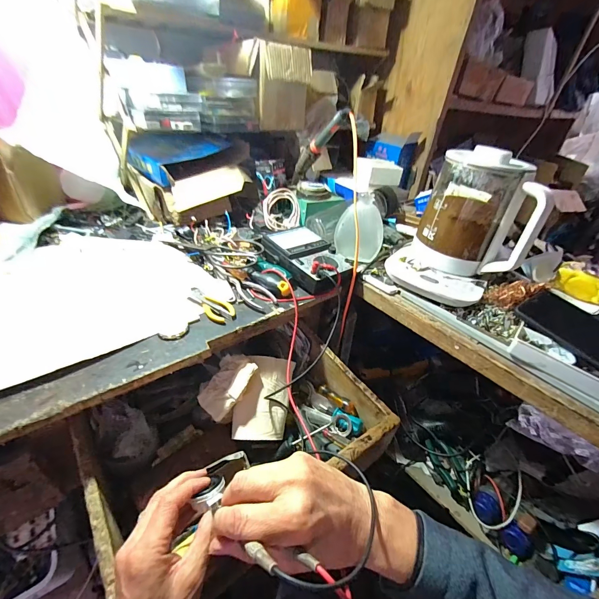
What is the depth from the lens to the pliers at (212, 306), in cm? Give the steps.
Opposite edges: (189, 298), (235, 318)
Real span across the line of sight ≈ 8.3 cm
Apparent span = sqrt((235 - 189)^2 + (318 - 298)^2) = 50 px
Focal length ≈ 320 px
Distance = focal length * real span / apparent span = 320 * 8.3 / 50 = 53.1 cm
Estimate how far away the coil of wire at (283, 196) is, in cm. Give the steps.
Opposite edges: (281, 188), (281, 230)
Real span across the line of sight ≈ 10.0 cm
Apparent span = 230 - 188 = 42 px
Distance = focal length * real span / apparent span = 320 * 10.0 / 42 = 76.2 cm
